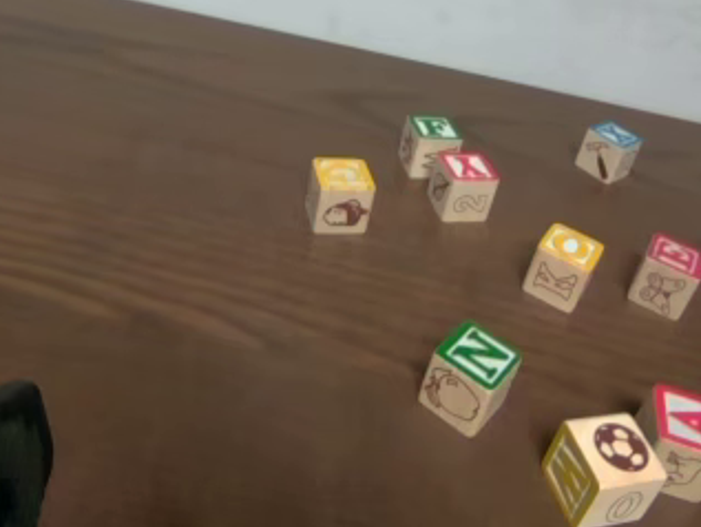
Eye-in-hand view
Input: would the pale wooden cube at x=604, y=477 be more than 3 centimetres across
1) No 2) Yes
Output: 2
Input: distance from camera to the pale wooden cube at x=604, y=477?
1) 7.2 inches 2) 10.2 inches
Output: 2
